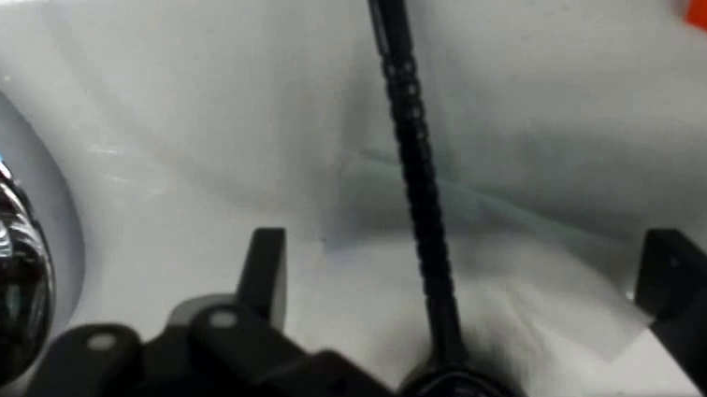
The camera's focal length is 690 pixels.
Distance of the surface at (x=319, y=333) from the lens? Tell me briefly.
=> I'd estimate 0.202 metres.
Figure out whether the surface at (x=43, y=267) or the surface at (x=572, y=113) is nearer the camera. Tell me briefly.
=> Pretty sure it's the surface at (x=572, y=113).
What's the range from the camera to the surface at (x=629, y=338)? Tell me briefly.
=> 0.184 metres.
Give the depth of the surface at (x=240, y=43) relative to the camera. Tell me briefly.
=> Depth: 0.159 metres.
